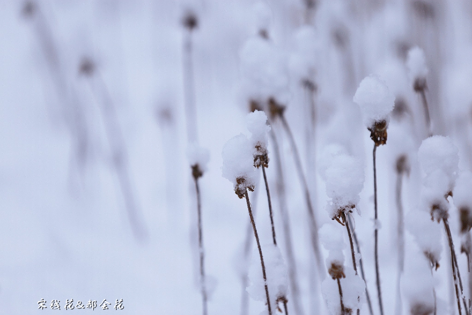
Question: the snow cap on stem at [342, 181] or the snow-covered plant at [418, 78] nearer to camera
Answer: The snow cap on stem.

Question: Camera-to-bent stem at [307, 195] range, in inches?
Answer: 12.7 inches.

Question: Given pixel [465, 211] and pixel [263, 72], return the one closer to the camera.
Answer: Pixel [465, 211].

Question: 25 inches — is pixel [187, 6] closer than that to the camera?
Answer: Yes.

Question: distance from camera to pixel [306, 44], in inches?
Answer: 15.3 inches.

